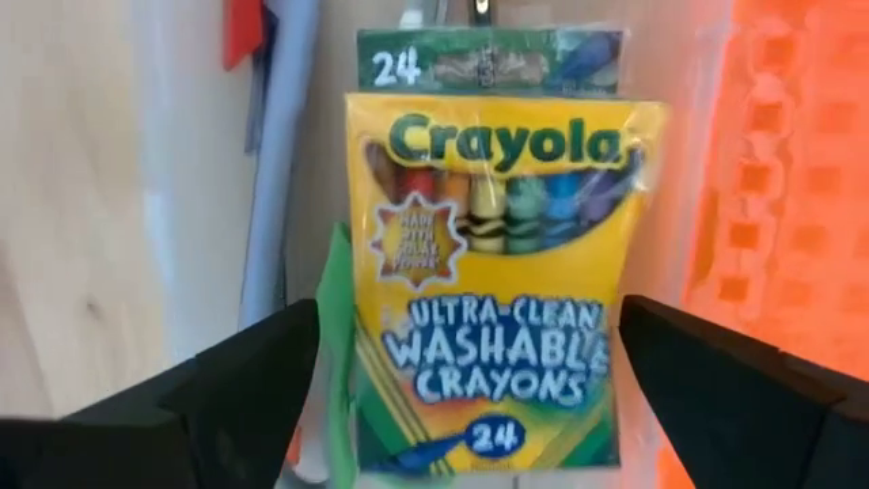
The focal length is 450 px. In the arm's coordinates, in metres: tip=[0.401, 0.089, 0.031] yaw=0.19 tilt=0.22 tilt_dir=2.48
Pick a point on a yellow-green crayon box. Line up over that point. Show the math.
Yellow-green crayon box: at (496, 272)
Going straight down, the gripper lands at: (476, 322)
Gap right in the picture: about 0.005 m
Gap up in the picture: about 0.014 m
Picture right, in the arm's axes = (cos(yaw), sin(yaw)) = (cos(0.19), sin(0.19)) = (0.982, 0.189)
Picture up, in the arm's axes = (-sin(yaw), cos(yaw)) = (-0.189, 0.982)
Move = gap right * picture right + gap up * picture up = 0.005 * (0.982, 0.189) + 0.014 * (-0.189, 0.982) = (0.002, 0.015) m
Goal = tip + move = (0.401, 0.089) + (0.002, 0.015) = (0.403, 0.104) m
Length of the move = sqrt(0.002^2 + 0.015^2) = 0.015 m
Lined up to begin with (within 0.02 m)? 0.015 < 0.02, so yes
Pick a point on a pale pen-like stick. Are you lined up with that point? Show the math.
Pale pen-like stick: at (272, 136)
Going straight down, the gripper lands at: (476, 322)
Gap right in the picture: about -0.061 m
Gap up in the picture: about 0.045 m
Picture right, in the arm's axes = (cos(yaw), sin(yaw)) = (cos(0.19), sin(0.19)) = (0.982, 0.189)
Picture up, in the arm's axes = (-sin(yaw), cos(yaw)) = (-0.189, 0.982)
Move = gap right * picture right + gap up * picture up = -0.061 * (0.982, 0.189) + 0.045 * (-0.189, 0.982) = (-0.068, 0.033) m
Goal = tip + move = (0.401, 0.089) + (-0.068, 0.033) = (0.333, 0.122) m
Length of the move = sqrt((-0.068)^2 + 0.033^2) = 0.076 m
Lined up (within 0.02 m)? 0.076 >= 0.02, so no
